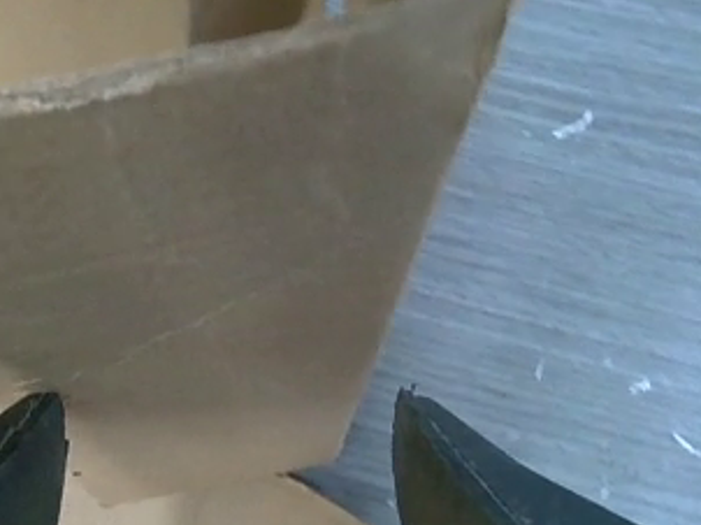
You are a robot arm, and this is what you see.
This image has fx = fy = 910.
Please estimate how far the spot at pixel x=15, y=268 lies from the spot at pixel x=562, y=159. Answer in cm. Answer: About 18.7 centimetres apart.
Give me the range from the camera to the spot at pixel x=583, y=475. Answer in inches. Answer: The depth is 9.4 inches.
